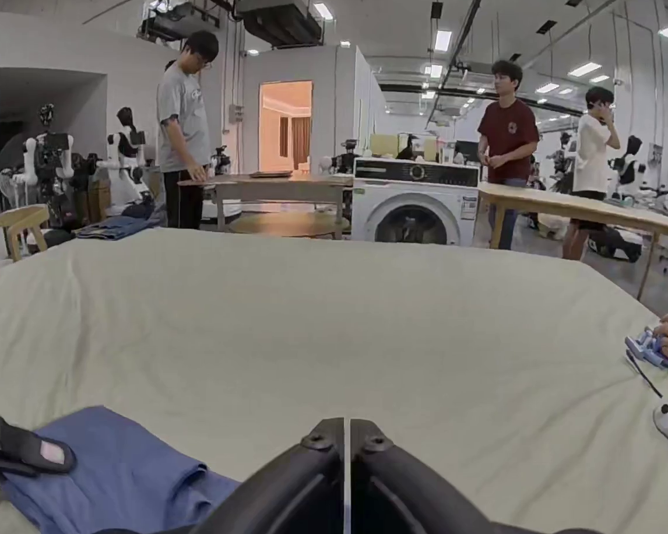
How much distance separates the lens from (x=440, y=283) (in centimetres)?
77.9

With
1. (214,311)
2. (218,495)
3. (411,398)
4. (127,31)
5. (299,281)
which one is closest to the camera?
(218,495)

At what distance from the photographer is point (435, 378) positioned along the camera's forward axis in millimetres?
427

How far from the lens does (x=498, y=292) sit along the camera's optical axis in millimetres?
721

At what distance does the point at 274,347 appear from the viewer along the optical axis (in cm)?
49.4

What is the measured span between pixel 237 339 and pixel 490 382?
390mm

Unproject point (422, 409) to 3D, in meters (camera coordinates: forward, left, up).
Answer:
(0.368, -0.106, -0.172)

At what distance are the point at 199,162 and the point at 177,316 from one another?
1.588m

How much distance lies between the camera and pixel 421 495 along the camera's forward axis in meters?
0.070

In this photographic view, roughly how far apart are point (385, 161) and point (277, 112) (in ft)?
19.847

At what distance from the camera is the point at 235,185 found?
5.574 ft

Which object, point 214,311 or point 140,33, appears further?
point 140,33

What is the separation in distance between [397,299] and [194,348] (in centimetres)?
41.2

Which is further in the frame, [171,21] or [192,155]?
[171,21]

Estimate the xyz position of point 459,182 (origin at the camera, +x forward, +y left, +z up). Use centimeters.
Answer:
(140.7, -56.5, 38.6)

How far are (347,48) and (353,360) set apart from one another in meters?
6.710

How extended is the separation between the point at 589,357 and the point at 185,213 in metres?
2.040

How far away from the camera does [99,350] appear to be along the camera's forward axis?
1.449ft

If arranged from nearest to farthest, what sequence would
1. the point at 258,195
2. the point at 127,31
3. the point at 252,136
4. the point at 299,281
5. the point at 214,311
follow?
the point at 214,311, the point at 299,281, the point at 258,195, the point at 127,31, the point at 252,136

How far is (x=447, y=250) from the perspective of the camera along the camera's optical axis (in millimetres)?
1071

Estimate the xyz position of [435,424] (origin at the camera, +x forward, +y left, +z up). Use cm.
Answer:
(34.1, -11.6, -18.1)

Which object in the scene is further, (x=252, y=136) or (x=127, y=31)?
(x=252, y=136)

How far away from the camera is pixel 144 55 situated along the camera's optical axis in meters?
4.360
